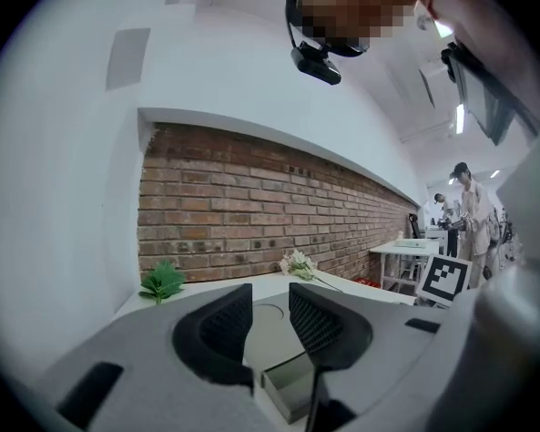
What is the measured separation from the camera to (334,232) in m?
0.895

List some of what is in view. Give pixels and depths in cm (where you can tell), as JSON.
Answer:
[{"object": "box", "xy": [267, 334], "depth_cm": 19.4}, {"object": "drawer", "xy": [293, 385]}]

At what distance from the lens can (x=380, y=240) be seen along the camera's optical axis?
1.276 meters

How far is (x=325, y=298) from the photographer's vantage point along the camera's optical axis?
7.8 centimetres

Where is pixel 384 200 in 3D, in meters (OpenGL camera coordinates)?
(1.442, 0.202, -1.429)

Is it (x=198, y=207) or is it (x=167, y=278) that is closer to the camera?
(x=167, y=278)

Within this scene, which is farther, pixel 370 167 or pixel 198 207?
pixel 370 167

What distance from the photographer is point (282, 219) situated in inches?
27.97

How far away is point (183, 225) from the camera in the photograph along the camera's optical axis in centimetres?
49.6

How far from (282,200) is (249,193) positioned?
0.183m

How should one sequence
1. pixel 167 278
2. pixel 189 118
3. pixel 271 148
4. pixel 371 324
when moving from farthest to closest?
pixel 271 148 → pixel 189 118 → pixel 167 278 → pixel 371 324

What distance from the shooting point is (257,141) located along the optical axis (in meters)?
0.679

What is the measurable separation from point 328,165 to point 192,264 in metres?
1.029

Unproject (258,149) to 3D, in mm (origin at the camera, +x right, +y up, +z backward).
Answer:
(-62, 353, -679)

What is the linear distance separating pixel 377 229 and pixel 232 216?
1477mm

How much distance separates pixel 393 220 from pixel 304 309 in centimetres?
230.6

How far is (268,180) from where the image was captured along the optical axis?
691mm

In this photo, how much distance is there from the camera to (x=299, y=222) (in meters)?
0.758
